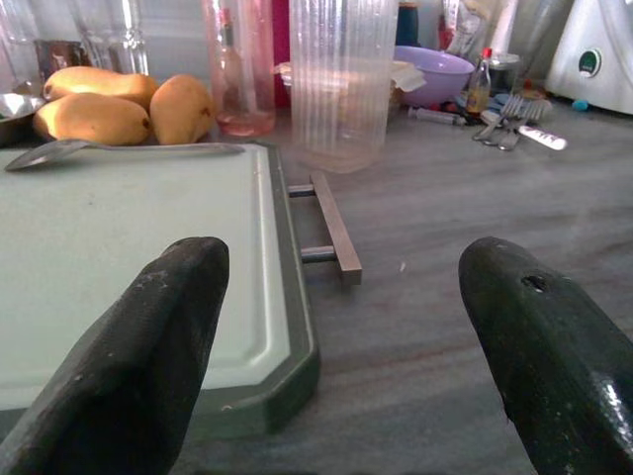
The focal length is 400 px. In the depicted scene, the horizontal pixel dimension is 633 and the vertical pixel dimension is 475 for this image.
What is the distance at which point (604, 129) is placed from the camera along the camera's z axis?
19.29 inches

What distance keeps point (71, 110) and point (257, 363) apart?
336 mm

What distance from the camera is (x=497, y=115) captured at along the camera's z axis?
0.511 meters

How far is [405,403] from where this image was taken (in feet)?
0.499

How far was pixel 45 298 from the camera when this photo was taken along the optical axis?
0.170 m

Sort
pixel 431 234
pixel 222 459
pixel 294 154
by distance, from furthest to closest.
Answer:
pixel 294 154
pixel 431 234
pixel 222 459

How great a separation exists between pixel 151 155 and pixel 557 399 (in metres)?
0.327

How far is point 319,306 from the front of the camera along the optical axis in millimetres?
198

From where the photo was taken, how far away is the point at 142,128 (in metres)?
0.359

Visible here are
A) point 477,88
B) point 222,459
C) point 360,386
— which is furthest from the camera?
point 477,88

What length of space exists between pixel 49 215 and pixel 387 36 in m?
0.273

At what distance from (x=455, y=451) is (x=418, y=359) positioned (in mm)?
41

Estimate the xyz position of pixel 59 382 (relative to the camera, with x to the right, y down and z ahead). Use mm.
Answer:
(-37, 20, 56)

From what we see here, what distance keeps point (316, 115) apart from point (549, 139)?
253 mm

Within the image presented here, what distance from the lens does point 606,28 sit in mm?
528

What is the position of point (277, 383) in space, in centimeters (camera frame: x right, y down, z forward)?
(-1.5, 5.0, 13.5)

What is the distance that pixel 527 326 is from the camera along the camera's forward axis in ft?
0.224

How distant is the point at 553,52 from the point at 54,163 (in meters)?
0.764

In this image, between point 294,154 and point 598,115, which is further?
point 598,115

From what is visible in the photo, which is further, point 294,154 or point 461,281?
point 294,154

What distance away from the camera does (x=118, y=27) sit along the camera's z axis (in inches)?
19.27

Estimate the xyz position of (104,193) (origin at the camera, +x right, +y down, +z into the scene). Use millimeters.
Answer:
(-143, -29, 263)

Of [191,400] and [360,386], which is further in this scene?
[360,386]
